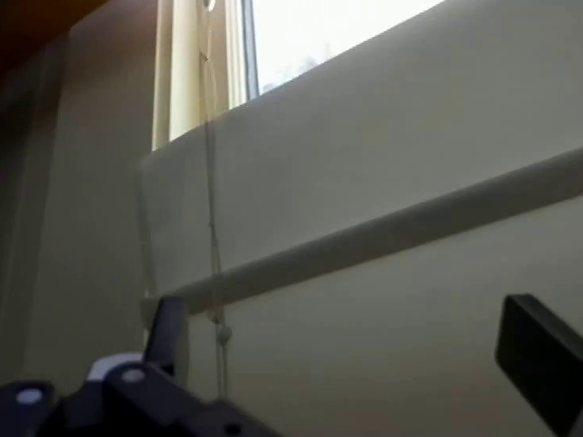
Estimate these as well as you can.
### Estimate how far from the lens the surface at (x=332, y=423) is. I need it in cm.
Its depth is about 31.5 cm.

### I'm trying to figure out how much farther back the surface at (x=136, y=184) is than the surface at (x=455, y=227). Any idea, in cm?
About 14.4 cm.

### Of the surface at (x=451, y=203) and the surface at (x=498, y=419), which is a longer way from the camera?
The surface at (x=451, y=203) is deeper.

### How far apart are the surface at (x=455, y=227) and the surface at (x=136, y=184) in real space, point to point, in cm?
Best guess: 26.1 cm.

